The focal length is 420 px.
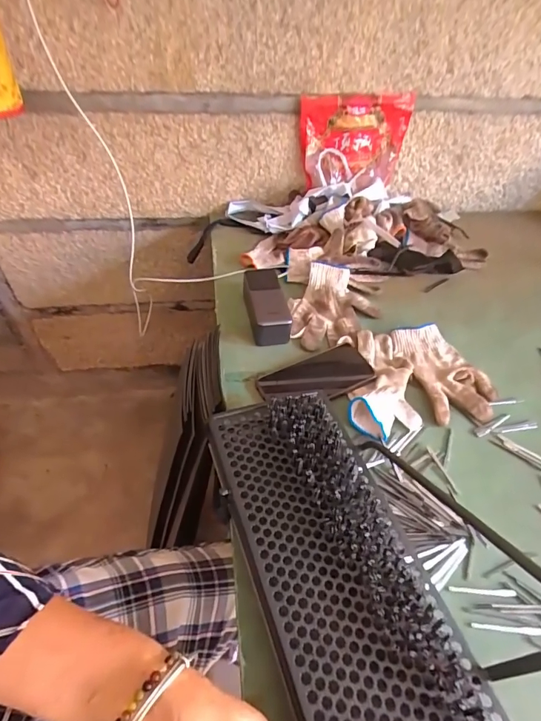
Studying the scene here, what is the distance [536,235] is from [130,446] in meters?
1.152

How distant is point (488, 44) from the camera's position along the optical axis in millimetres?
719

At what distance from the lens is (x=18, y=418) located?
1.229m

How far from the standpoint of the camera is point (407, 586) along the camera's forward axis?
35.6 cm

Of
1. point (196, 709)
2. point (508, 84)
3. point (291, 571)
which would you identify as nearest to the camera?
point (196, 709)

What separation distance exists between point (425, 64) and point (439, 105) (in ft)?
0.280

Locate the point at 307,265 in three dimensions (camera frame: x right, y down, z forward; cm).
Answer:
(6.7, -17.2, 75.5)

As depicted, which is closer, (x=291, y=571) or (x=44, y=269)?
(x=291, y=571)

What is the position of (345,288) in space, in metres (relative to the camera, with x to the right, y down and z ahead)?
(0.129, -0.124, 0.720)

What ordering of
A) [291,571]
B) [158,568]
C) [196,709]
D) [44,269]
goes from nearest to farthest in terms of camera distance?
1. [196,709]
2. [291,571]
3. [158,568]
4. [44,269]

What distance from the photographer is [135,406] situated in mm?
1309

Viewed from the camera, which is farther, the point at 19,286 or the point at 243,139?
the point at 19,286

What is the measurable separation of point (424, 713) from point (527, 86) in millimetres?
970

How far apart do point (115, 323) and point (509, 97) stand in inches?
39.72

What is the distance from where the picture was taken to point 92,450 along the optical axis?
1187mm

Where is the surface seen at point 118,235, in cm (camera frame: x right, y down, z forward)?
(-33.3, -27.3, 91.7)

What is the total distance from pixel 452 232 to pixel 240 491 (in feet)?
2.338

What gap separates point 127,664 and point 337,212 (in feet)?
2.402

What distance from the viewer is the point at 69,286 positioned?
1011 mm

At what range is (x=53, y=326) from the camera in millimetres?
1094

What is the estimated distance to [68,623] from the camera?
0.283m

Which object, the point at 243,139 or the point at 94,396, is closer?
the point at 243,139

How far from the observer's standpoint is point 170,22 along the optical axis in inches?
30.19
